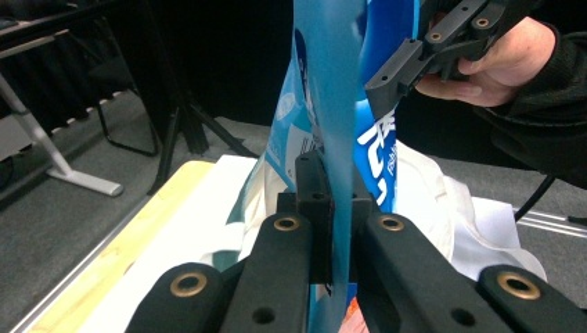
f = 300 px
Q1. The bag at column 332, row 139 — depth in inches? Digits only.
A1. 3

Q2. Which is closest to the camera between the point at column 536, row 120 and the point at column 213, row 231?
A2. point at column 536, row 120

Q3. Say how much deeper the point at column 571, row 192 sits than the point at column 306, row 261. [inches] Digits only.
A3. 46

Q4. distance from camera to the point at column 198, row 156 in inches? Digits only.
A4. 62

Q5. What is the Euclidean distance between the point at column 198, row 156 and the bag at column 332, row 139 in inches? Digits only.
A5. 62

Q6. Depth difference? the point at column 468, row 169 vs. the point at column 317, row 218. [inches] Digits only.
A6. 50

